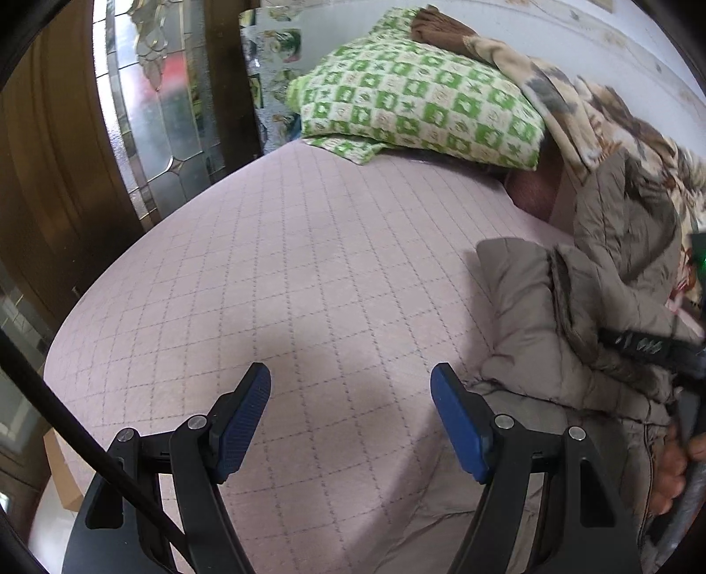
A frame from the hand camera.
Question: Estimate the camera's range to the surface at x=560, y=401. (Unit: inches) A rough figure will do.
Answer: About 6 inches.

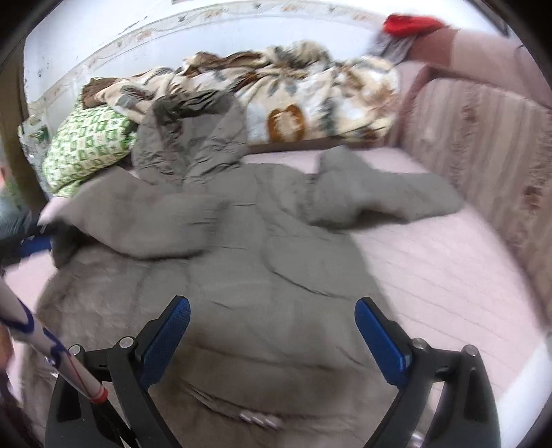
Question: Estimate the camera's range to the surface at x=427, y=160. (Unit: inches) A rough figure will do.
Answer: About 19 inches.

